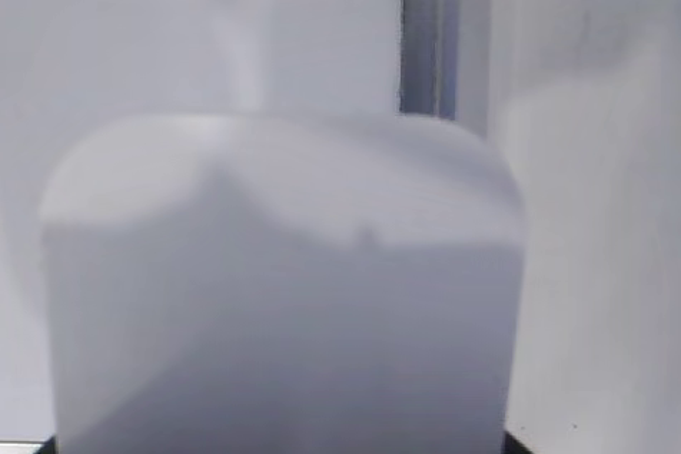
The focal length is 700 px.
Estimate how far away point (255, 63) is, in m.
0.24
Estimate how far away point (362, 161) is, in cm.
9.0
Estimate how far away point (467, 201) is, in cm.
9.2
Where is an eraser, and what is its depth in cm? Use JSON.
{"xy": [282, 357], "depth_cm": 9.4}
